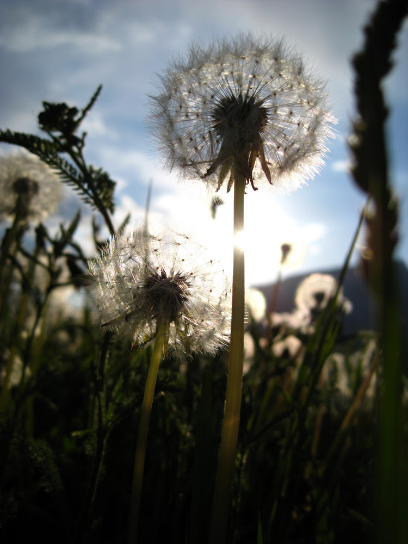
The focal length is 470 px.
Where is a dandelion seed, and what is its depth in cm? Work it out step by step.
Location: (243, 113)
Edges: (152, 99), (330, 127)
Span in the image = sqrt((330 - 152)^2 + (127 - 99)^2) = 180 px
Physical span: about 4.7 cm
Depth = focal length * physical span / span in the image = 470 * 4.7 / 180 = 12.3 cm
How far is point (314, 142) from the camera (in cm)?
12.3
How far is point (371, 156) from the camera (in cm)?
5.4
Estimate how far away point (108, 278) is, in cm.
11.7
